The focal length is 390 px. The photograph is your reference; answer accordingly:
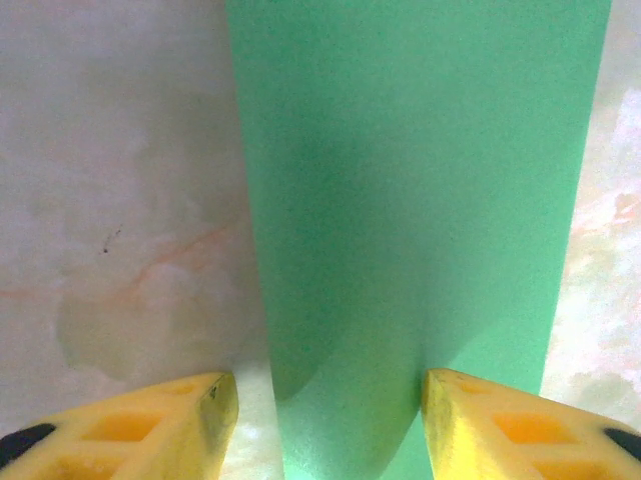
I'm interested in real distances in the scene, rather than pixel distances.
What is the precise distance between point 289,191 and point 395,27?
3.8 centimetres

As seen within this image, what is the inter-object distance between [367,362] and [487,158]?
2.24 inches

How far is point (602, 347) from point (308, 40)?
0.457ft

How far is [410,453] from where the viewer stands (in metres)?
0.115

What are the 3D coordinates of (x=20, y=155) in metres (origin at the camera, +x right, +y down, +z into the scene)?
(-0.050, -0.014, 0.065)

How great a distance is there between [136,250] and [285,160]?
0.034 metres

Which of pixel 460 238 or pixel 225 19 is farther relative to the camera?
pixel 460 238

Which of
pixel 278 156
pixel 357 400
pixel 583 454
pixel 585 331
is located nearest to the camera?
pixel 583 454

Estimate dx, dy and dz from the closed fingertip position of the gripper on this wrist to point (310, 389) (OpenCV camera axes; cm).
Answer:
(-0.3, 0.7, 0.1)

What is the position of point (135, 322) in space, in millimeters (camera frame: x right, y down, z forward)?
(-38, 17, 80)

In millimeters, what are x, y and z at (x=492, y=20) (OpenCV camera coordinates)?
(36, -46, 82)

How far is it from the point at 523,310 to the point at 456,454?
0.192 ft

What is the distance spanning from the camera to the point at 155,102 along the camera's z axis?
68 millimetres

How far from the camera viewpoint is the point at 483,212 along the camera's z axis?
0.096m

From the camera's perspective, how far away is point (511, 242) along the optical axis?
103 millimetres

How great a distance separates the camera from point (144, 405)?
71 mm

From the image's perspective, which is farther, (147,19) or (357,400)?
(357,400)

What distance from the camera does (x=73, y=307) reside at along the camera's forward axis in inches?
2.96

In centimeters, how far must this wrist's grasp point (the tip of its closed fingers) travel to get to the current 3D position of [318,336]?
0.8

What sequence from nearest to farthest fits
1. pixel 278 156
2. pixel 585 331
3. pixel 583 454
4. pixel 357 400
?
pixel 583 454
pixel 278 156
pixel 357 400
pixel 585 331

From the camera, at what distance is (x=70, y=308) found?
75mm

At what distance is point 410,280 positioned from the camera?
0.095 m

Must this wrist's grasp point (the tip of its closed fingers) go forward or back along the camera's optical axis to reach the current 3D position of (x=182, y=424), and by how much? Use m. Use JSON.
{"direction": "back", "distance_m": 0.030}

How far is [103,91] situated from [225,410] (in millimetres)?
69

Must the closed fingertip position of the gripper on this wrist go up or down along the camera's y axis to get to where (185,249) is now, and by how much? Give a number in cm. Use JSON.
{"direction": "up", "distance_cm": 2.8}

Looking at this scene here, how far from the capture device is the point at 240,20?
0.068 metres

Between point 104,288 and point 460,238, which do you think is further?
point 460,238
